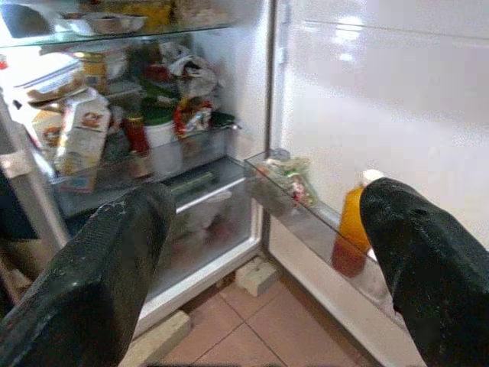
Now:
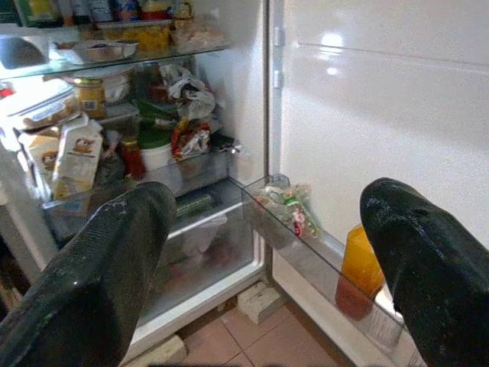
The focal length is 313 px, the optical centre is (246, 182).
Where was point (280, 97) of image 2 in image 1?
[283, 73]
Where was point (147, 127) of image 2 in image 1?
[150, 104]
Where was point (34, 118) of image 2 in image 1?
[41, 91]
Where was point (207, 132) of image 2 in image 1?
[209, 110]
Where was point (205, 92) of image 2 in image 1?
[207, 69]
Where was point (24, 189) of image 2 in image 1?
[32, 164]
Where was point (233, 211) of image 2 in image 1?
[235, 186]
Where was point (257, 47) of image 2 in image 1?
[262, 24]
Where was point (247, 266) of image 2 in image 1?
[245, 242]
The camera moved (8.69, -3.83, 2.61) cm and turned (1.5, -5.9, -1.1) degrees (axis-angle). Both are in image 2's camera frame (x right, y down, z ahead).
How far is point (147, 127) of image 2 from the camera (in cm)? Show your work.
Match in image 1: (150, 104)
Lens distortion: small
With the camera's turn undone = (150, 104) rotated by (-1.5, 5.9, 1.1) degrees = (186, 113)
Shift in x = 186 − 147 = 39 px
Pixels from centre = 186 − 246 = -60 px
Depth = (focal length × move right − pixels from centre × move ahead) ÷ shift = (313 × 8.69 − (-60) × 2.61) ÷ 39 = (2719.97 − (-156.6)) ÷ 39 = 2876.57 ÷ 39 = 73.8 cm
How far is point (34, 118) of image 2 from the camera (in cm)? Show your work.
Match in image 1: (41, 91)
Lens distortion: small
With the camera's turn undone = (41, 91) rotated by (-1.5, 5.9, 1.1) degrees = (87, 101)
Shift in x = 87 − 34 = 53 px
Pixels from centre = 87 − 246 = -159 px
Depth = (focal length × move right − pixels from centre × move ahead) ÷ shift = (313 × 8.69 − (-159) × 2.61) ÷ 53 = (2719.97 − (-414.99)) ÷ 53 = 3134.96 ÷ 53 = 59.2 cm
